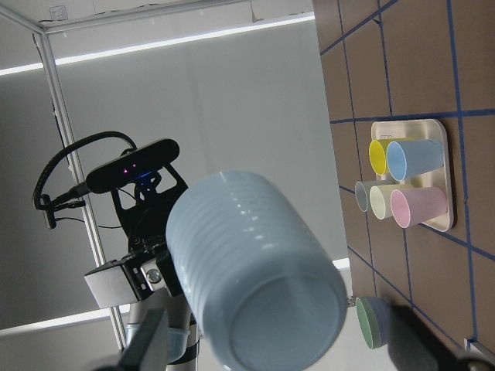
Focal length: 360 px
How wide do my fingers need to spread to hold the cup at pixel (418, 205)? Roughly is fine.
0.06 m
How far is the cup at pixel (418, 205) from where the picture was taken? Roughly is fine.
0.67 m
